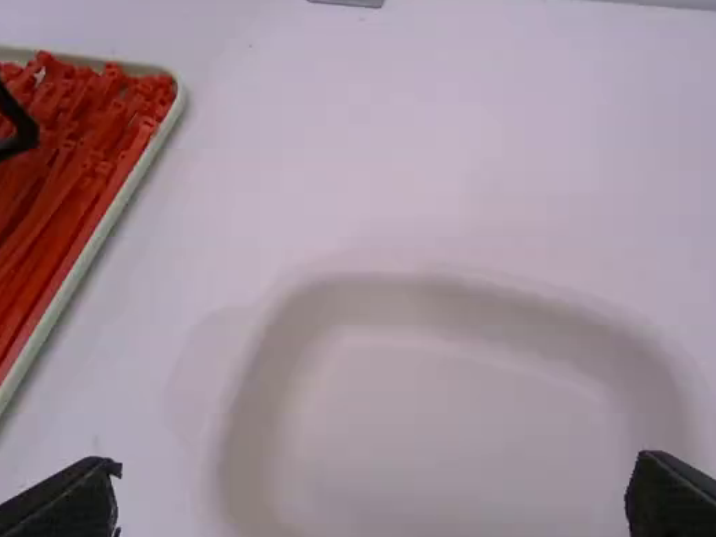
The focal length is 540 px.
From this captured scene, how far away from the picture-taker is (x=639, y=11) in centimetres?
38.2

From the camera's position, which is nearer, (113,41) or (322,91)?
(322,91)

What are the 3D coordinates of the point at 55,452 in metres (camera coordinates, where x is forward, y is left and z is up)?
(0.261, 0.147, -0.089)

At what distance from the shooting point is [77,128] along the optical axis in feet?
1.16

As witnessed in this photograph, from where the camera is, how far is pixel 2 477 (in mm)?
257

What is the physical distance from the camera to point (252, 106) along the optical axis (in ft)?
1.21

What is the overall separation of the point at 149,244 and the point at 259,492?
0.529 feet

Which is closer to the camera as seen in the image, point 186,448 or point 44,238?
point 186,448

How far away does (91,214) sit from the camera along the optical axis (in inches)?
12.57

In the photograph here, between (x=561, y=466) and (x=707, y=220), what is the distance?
16.2cm

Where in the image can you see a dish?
(453, 417)

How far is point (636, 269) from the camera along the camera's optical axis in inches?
10.94

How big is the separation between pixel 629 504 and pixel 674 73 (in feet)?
1.13

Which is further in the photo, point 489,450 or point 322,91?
point 322,91

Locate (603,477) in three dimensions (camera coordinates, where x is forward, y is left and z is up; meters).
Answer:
(0.226, -0.106, -0.090)

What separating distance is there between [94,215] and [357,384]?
0.18 meters

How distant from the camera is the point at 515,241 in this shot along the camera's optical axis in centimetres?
29.4

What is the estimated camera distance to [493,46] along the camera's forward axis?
1.240 ft
